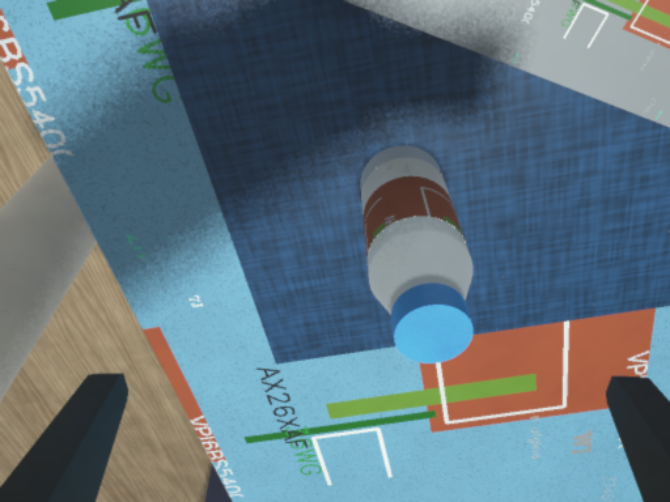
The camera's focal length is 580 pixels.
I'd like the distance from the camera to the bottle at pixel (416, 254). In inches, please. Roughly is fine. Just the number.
9
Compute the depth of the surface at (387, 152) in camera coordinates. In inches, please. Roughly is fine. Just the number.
12
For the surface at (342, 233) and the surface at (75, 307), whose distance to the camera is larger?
surface at (75, 307)
